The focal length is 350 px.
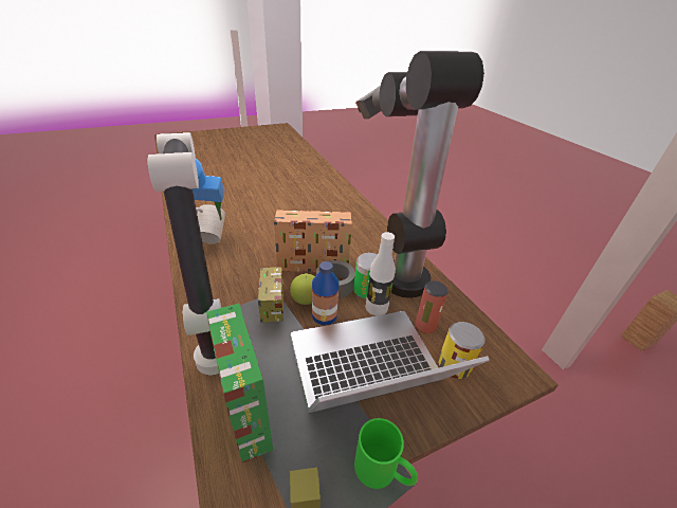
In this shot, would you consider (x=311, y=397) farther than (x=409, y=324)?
No

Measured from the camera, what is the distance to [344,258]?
1019 mm

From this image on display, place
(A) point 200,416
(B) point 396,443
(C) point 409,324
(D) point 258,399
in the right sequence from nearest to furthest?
(D) point 258,399
(B) point 396,443
(A) point 200,416
(C) point 409,324

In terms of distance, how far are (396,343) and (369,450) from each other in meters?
0.251

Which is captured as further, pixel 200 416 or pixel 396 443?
pixel 200 416

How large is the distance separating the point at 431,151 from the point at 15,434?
1819 millimetres

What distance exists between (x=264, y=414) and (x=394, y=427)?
0.704 feet

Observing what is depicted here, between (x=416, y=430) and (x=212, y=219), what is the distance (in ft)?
2.580

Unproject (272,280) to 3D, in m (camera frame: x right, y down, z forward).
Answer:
(-0.167, 0.068, 0.892)

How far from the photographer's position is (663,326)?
67.55 inches

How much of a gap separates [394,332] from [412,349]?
6.1cm

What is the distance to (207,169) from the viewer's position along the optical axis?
1.573 m

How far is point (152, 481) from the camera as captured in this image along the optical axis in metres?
1.260

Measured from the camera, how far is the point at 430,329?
34.01 inches

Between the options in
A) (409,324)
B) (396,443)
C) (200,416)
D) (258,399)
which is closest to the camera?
(258,399)

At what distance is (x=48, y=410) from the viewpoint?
4.743 feet

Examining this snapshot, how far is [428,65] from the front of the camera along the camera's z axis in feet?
2.166

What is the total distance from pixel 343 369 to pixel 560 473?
116.9 centimetres

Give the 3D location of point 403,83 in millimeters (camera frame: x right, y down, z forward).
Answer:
(155, -408, 842)

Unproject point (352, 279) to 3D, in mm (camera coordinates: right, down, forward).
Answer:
(39, 70, 957)

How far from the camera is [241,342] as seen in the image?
557 millimetres

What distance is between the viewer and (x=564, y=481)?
1.323 metres

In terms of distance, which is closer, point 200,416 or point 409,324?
point 200,416
